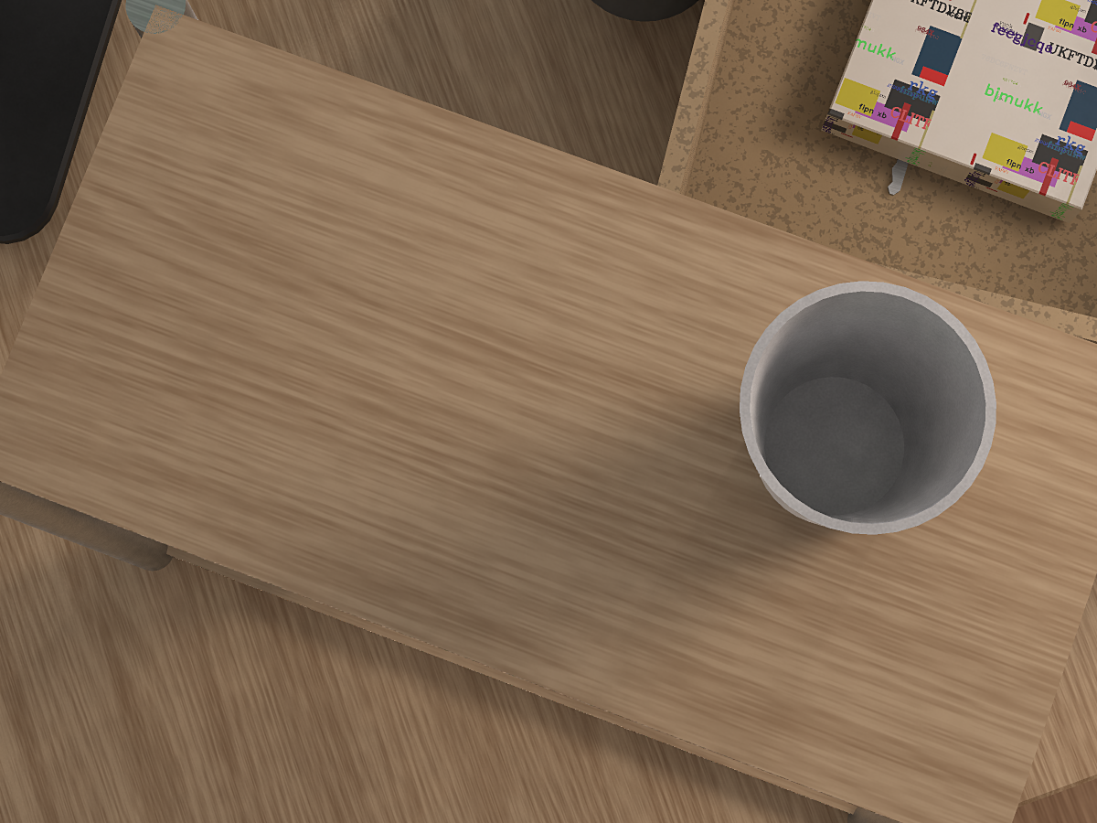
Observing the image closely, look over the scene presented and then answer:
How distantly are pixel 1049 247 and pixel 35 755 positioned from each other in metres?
0.533

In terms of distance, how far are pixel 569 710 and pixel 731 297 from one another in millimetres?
343

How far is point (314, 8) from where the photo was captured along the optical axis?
1046mm

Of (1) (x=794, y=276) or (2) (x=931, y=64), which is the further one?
(2) (x=931, y=64)

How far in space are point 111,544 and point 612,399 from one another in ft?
0.936

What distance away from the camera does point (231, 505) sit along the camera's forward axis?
0.696 meters

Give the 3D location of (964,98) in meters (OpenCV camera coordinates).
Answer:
(0.194, -0.146, 0.999)

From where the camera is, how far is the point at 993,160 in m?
0.994

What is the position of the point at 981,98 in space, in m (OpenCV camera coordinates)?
(0.201, -0.146, 0.999)

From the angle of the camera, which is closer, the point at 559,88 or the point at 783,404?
the point at 783,404

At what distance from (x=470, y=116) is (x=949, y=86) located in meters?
0.228

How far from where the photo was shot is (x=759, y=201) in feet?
3.363

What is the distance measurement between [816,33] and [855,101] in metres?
0.055

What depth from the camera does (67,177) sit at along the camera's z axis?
1.036m

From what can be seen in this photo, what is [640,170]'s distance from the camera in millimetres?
1031

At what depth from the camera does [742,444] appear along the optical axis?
27.41 inches

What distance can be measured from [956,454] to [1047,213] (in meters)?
0.418

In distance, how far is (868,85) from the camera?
1.000 m

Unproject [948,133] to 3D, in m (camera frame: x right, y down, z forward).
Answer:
(0.186, -0.129, 0.996)

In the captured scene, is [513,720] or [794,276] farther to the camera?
[513,720]

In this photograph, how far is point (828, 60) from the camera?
103.5 centimetres
